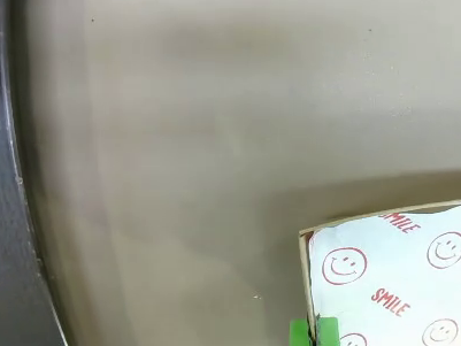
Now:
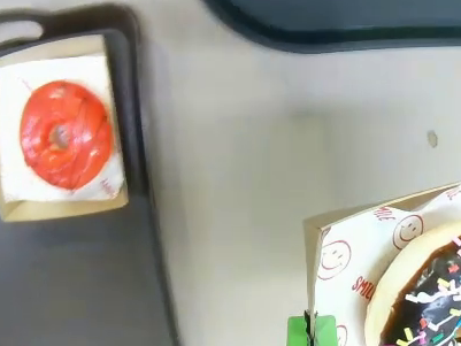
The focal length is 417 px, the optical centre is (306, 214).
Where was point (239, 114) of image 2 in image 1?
out of view
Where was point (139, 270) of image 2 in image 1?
[13, 253]
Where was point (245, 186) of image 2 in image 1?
[239, 54]
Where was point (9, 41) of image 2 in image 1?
out of view
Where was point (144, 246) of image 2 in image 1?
[16, 201]
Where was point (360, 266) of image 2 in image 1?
moved
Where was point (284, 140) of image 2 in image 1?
out of view
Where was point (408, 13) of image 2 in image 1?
out of view
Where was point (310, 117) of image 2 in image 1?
out of view
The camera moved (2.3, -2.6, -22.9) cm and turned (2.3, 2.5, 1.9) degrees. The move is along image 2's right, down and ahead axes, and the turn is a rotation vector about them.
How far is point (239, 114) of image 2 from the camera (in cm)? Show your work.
Same point in image 1: out of view, so can't triangulate
Estimated depth ≈ 35.1 cm
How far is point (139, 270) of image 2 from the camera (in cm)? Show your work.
Same point in image 1: (13, 253)
Lens distortion: too large to triangulate
Estimated depth ≈ 37.7 cm
